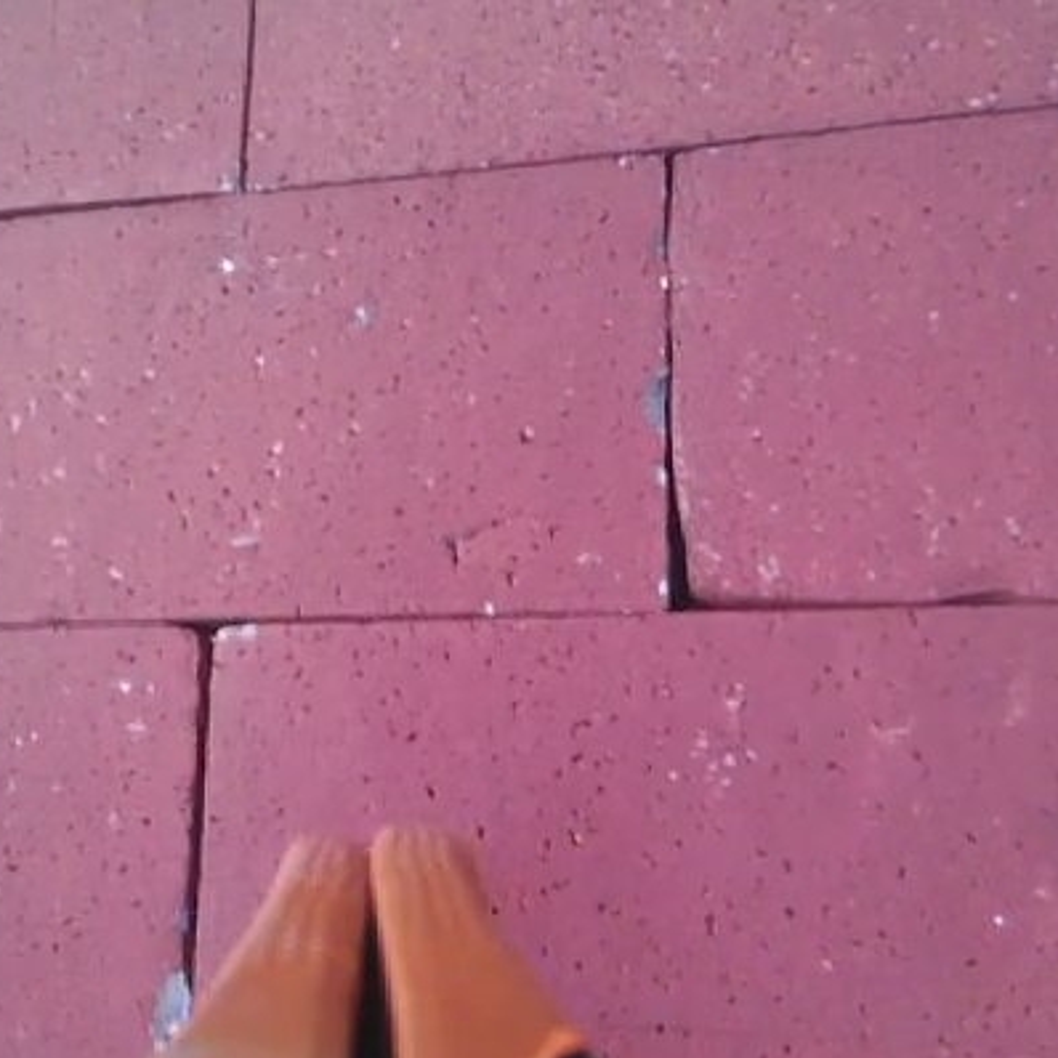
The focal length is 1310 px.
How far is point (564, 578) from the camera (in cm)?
31.0
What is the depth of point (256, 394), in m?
0.341
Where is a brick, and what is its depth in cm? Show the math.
Location: (955, 333)
Edges: (952, 124), (958, 594)
Size in pixels = √((958 - 952)² + (594 - 124)²) = 470 px
Real size ≈ 11.3 cm
Depth = focal length · real size / size in pixels = 1310 · 11.3 / 470 = 31.5 cm
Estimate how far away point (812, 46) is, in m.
0.324
